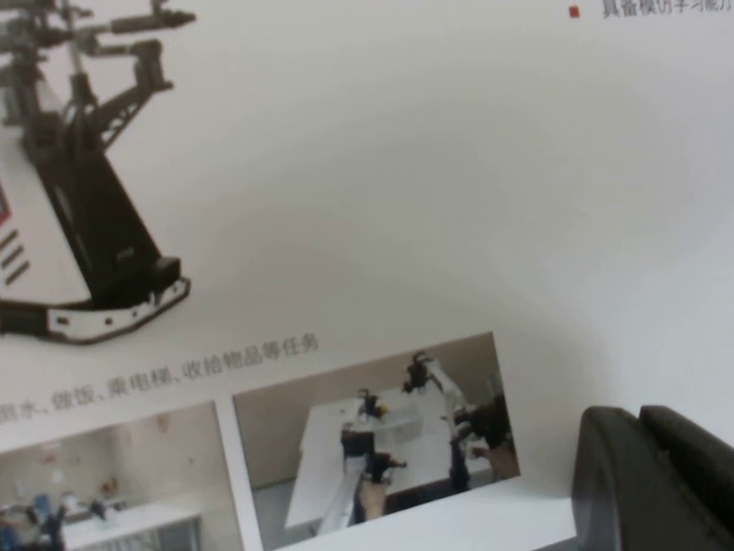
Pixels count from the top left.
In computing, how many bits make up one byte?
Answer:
Eight bits
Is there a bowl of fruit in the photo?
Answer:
No, there is no bowl of fruit in view.
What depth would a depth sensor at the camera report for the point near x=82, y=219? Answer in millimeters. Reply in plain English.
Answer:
116 millimetres.
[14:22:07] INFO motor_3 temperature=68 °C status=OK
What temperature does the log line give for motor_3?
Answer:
68 °C
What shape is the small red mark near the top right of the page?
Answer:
It is a small square.
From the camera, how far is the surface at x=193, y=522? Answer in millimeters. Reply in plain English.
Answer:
114 millimetres from the camera.
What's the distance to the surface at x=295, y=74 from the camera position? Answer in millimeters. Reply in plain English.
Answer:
Approximately 124 millimetres.
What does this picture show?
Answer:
It shows a close view of a printed white page with a picture of a robot, some Chinese text and two photos of robot arms at tables, with a dark gripper at the lower right.
